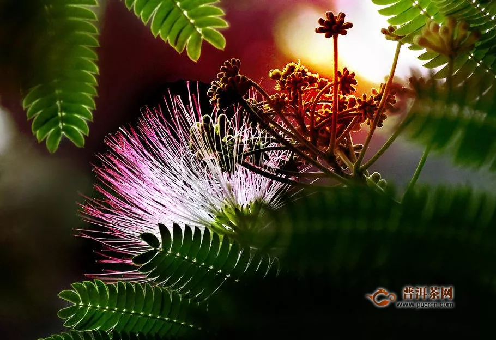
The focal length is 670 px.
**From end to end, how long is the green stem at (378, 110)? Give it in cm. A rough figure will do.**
approx. 3 centimeters

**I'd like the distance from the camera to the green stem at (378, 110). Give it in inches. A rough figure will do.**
approx. 5 inches

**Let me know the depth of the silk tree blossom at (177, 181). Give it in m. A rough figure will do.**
approx. 0.16 meters

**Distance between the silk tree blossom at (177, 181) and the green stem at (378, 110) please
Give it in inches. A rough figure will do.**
approx. 2 inches

